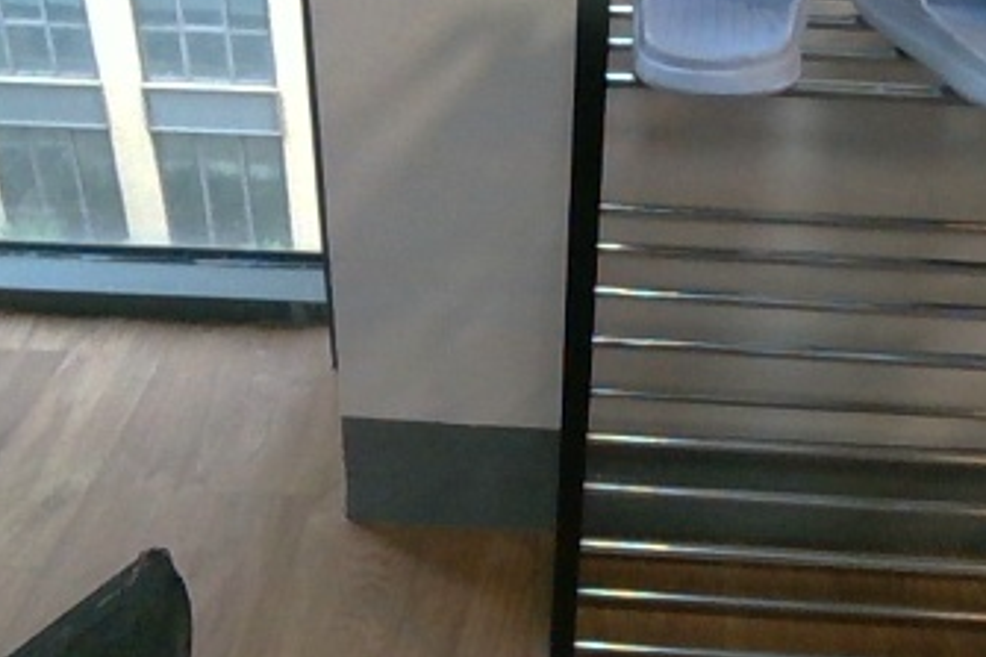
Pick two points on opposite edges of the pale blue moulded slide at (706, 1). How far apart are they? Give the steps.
Actual size ≈ 8.7 cm
Edges: (640, 1), (804, 1)
Apparent size = 804 − 640 = 164 px
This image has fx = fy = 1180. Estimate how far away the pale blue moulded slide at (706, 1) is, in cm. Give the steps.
Depth = focal length × actual size / apparent size = 1180 × 8.7 / 164 = 62.6 cm
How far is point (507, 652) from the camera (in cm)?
89.4
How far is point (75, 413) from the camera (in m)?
1.169
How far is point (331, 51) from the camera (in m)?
0.787
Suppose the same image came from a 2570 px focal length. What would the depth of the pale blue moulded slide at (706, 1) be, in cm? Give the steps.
Depth = focal length × actual size / apparent size = 2570 × 8.7 / 164 = 136.3 cm
